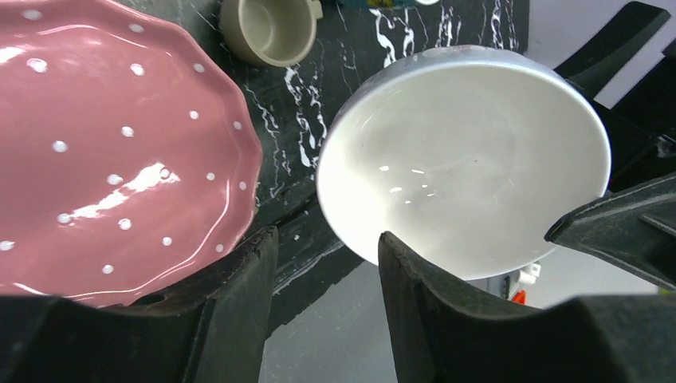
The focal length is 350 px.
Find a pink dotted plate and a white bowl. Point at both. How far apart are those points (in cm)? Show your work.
Pink dotted plate: at (132, 153), depth ≈ 22.0 cm
White bowl: at (465, 153), depth ≈ 17.3 cm
Difference in the image plane ≈ 19.6 cm
Depth difference = 22.0 - 17.3 = 4.7 cm
Distance = sqrt(difference in the image plane^2 + depth difference^2) = sqrt(19.6^2 + 4.7^2) = 20.2 cm
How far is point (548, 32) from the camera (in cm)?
61.9
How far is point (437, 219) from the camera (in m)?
0.19
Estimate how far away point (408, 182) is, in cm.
18.3
